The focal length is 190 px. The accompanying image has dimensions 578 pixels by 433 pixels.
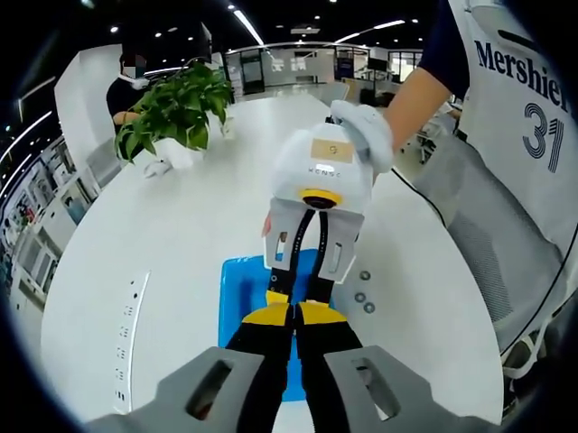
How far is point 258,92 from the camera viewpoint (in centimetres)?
540.4

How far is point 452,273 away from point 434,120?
2381 millimetres

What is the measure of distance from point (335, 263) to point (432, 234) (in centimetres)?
25.8

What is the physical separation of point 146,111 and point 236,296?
522 mm

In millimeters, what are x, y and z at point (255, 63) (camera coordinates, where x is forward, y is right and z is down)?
(4675, -1239, -5098)

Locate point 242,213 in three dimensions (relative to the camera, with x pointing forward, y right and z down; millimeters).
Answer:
(365, -98, -9)

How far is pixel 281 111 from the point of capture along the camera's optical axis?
97.8cm

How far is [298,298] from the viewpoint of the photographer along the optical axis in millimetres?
235

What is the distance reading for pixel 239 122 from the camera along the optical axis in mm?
887

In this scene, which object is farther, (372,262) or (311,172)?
(372,262)

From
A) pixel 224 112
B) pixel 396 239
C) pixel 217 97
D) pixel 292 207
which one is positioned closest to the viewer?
pixel 292 207

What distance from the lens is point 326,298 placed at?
16.0 cm

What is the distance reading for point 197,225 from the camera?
34.9 cm

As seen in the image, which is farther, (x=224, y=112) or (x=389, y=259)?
(x=224, y=112)

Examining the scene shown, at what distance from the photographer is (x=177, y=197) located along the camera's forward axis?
0.43 meters

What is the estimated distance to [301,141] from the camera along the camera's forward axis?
11.2 cm

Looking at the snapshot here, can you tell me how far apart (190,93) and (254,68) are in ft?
21.36

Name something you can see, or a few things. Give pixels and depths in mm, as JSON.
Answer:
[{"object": "potted plant", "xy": [176, 109], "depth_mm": 369}]
